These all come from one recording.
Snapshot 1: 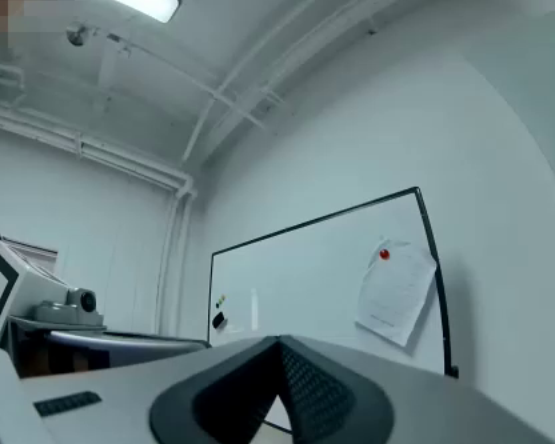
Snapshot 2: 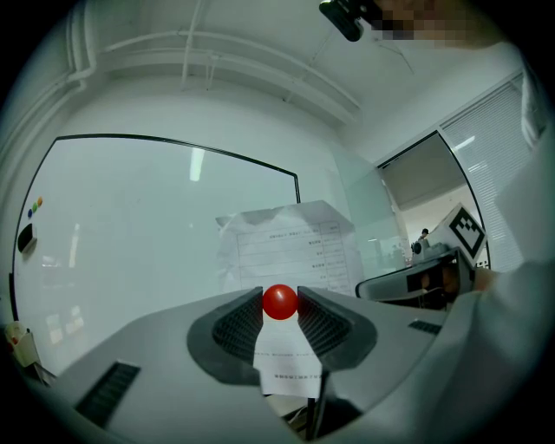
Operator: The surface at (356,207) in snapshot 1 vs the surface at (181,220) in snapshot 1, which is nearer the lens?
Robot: The surface at (356,207) in snapshot 1.
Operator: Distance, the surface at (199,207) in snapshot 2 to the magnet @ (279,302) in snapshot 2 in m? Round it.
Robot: 0.4 m.
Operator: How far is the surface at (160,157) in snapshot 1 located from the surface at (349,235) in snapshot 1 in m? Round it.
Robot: 2.4 m.
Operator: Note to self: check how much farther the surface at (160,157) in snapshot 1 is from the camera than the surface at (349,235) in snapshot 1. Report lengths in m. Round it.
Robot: 1.5 m.
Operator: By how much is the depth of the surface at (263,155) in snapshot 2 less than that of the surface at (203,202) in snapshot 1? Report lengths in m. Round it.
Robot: 1.6 m.
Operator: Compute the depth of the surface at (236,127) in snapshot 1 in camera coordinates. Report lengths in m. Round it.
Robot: 2.4 m.
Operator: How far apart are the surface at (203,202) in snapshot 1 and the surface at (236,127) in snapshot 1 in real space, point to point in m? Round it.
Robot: 1.0 m.
